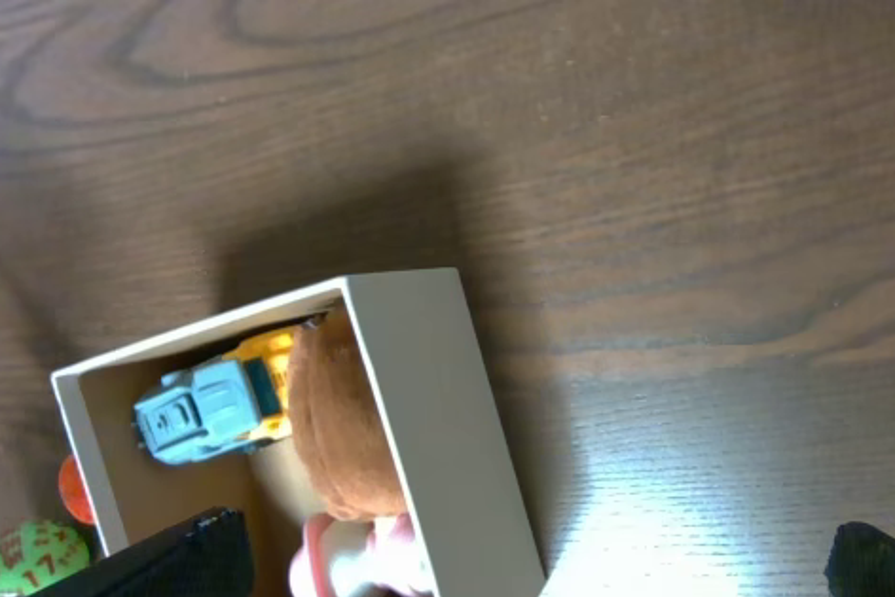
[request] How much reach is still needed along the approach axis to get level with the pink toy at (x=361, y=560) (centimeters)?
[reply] 18 cm.
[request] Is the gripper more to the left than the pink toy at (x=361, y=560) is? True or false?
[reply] False.
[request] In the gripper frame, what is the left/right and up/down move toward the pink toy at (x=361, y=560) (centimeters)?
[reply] Left by 9 cm and down by 18 cm.
